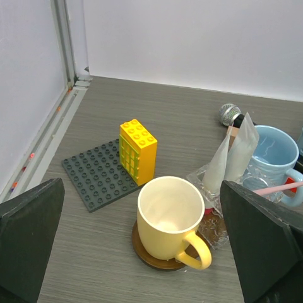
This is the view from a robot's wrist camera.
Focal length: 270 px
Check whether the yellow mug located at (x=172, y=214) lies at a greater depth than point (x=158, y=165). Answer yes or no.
no

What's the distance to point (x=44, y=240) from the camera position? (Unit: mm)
121 millimeters or so.

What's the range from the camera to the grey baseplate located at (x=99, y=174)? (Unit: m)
The depth is 0.502 meters.

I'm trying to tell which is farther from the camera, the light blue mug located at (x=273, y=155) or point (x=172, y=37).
Point (x=172, y=37) is more distant.

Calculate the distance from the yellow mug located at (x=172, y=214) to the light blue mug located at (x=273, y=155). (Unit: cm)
Around 22.1 centimeters, point to point.

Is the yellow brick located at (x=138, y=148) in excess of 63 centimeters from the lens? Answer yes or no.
no

